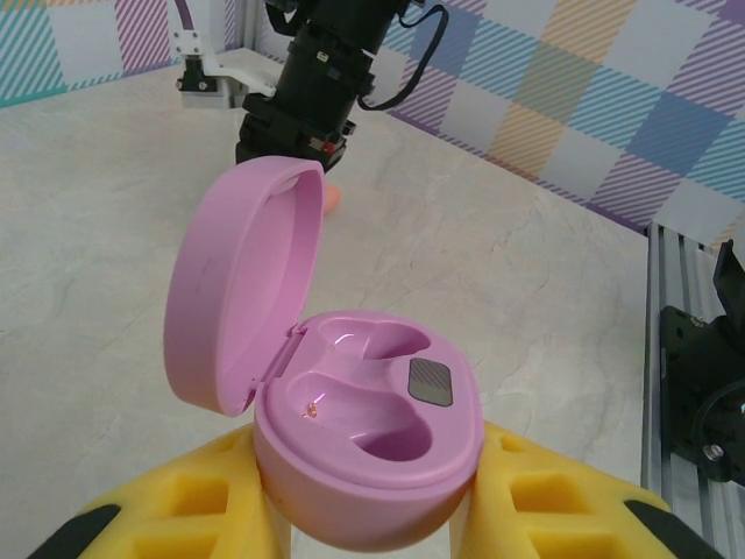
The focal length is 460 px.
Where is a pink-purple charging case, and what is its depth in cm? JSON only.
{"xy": [368, 436], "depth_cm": 7.7}
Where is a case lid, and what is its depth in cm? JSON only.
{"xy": [249, 296], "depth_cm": 10.7}
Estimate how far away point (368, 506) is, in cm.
6.2
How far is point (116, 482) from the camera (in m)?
0.26
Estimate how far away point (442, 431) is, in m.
0.07
